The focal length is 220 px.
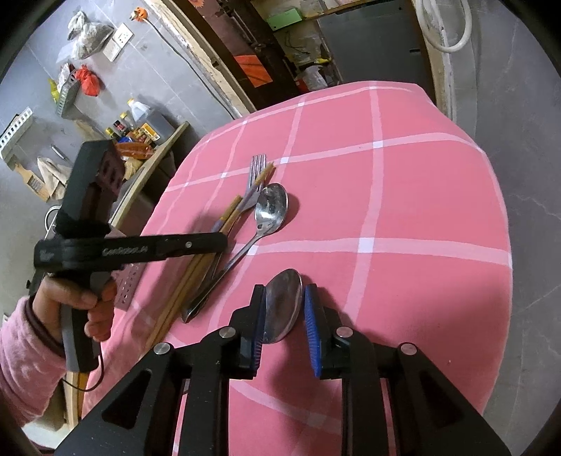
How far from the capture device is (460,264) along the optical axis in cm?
8.6

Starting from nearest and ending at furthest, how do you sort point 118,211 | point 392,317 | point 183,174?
point 392,317
point 183,174
point 118,211

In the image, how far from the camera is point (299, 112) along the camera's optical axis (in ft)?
0.82

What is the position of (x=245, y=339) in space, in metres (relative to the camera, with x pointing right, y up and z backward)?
(-0.014, -0.040, -0.077)

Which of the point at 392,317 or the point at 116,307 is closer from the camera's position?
the point at 392,317

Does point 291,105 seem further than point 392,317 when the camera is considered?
Yes

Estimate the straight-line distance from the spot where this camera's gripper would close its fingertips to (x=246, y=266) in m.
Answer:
0.06

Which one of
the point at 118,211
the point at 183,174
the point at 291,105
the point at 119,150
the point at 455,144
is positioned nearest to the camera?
the point at 455,144

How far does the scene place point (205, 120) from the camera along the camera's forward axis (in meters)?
0.72

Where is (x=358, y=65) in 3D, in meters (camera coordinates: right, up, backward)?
(0.346, 0.773, -0.701)

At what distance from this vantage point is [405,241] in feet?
0.36

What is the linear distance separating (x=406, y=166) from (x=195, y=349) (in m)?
0.17

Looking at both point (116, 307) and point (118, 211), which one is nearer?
point (116, 307)

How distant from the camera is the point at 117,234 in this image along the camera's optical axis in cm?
24.3

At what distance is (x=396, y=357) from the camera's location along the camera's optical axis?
0.06 meters

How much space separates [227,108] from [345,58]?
0.58 metres

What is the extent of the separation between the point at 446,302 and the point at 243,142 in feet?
0.99

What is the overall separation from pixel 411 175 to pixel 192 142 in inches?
36.02

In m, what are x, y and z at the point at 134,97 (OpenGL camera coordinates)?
(-0.621, 0.584, -0.602)

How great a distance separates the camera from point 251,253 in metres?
0.18

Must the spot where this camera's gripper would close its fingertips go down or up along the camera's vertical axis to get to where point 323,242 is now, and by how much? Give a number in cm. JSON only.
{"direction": "up", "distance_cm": 3.3}

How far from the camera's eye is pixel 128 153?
2.105 feet

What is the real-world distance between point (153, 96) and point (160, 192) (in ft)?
1.39

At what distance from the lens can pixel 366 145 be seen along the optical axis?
0.565ft

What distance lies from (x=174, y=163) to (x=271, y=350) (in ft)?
2.88

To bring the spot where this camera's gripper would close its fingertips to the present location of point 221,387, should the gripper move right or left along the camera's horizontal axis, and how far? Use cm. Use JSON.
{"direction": "left", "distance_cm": 1.9}

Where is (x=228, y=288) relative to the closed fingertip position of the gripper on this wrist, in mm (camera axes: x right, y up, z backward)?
(-45, -6, -42)
